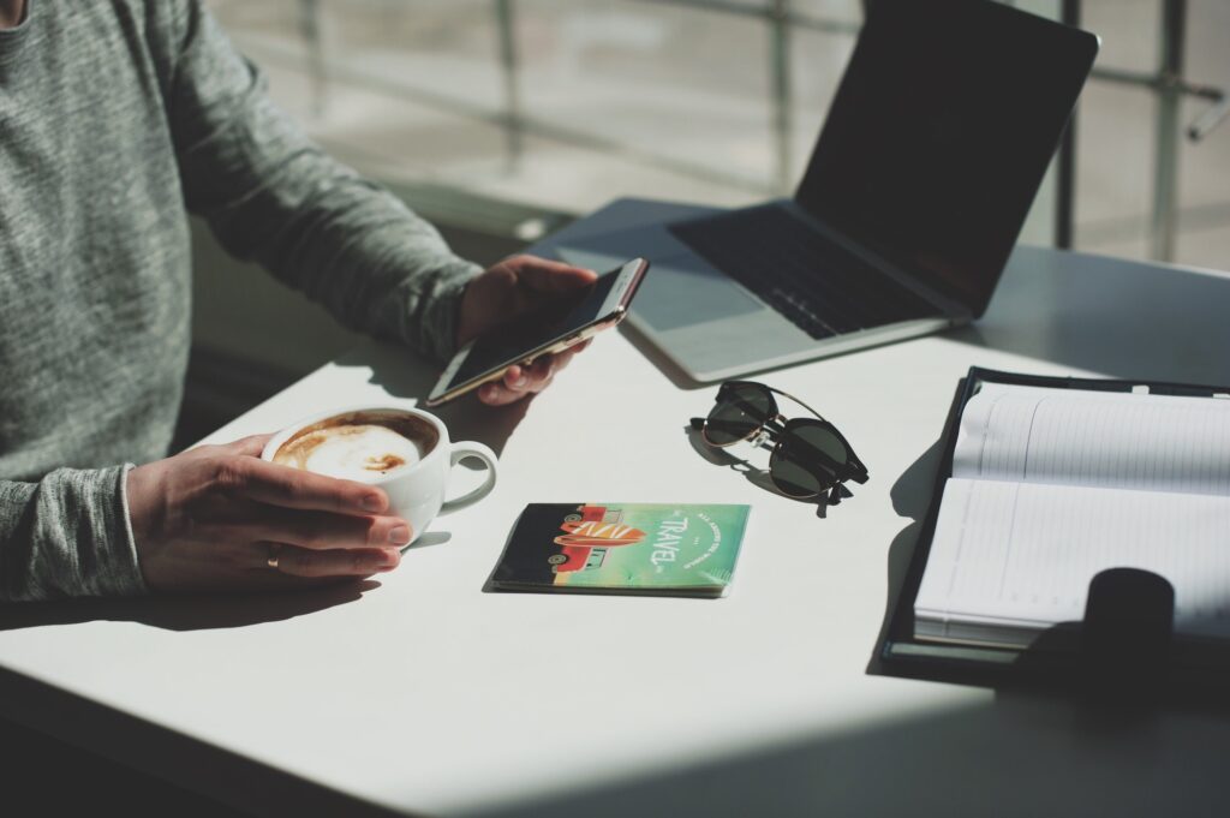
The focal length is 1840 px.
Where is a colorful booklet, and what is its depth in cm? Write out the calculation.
Pixel: (624, 548)
Endpoints: (501, 557), (736, 545)
Apparent size = √((736 - 501)² + (557 - 545)²) = 235 px
True size ≈ 12.6 cm
Distance = focal length · true size / apparent size = 1840 · 12.6 / 235 = 98.7 cm
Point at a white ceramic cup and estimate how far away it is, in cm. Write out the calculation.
Pixel: (416, 477)
Endpoints: (280, 430), (488, 493)
Apparent size = √((488 - 280)² + (493 - 430)²) = 217 px
True size ≈ 11.6 cm
Distance = focal length · true size / apparent size = 1840 · 11.6 / 217 = 98.4 cm
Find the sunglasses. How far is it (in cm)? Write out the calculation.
Pixel: (786, 441)
Endpoints: (716, 401), (864, 482)
Apparent size = √((864 - 716)² + (482 - 401)²) = 169 px
True size ≈ 9.6 cm
Distance = focal length · true size / apparent size = 1840 · 9.6 / 169 = 104.5 cm
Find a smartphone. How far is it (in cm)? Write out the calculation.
Pixel: (542, 333)
Endpoints: (425, 404), (648, 268)
Apparent size = √((648 - 425)² + (404 - 268)²) = 261 px
True size ≈ 15.7 cm
Distance = focal length · true size / apparent size = 1840 · 15.7 / 261 = 110.7 cm
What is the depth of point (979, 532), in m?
0.937
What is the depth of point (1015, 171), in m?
1.183
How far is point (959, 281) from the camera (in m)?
1.219
